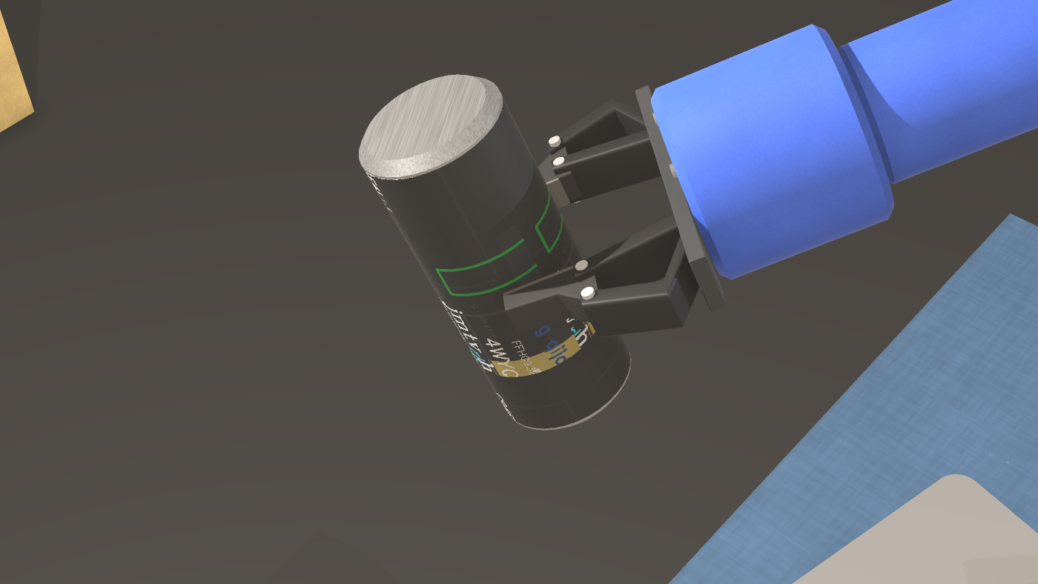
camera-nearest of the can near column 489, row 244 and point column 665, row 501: the can near column 489, row 244
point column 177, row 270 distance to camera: 189.2 cm
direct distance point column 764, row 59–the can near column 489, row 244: 11.1 cm
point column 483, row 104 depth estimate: 49.1 cm
